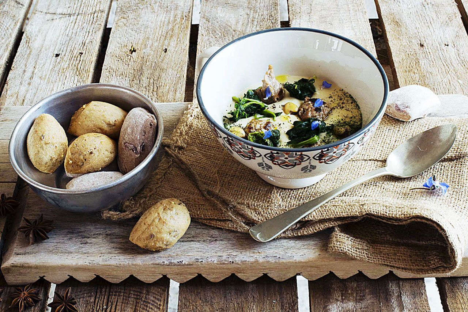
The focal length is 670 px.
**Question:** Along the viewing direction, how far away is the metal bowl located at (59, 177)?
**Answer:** approx. 56.4 cm

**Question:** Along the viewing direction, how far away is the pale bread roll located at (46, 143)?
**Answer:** approx. 54.1 cm

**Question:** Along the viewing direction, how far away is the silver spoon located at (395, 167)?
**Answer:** approx. 54.7 cm

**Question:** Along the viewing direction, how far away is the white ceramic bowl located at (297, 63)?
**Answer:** approx. 58.6 cm

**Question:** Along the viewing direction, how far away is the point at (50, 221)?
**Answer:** approx. 54.0 cm

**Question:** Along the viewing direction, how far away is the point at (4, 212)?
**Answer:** approx. 55.4 cm

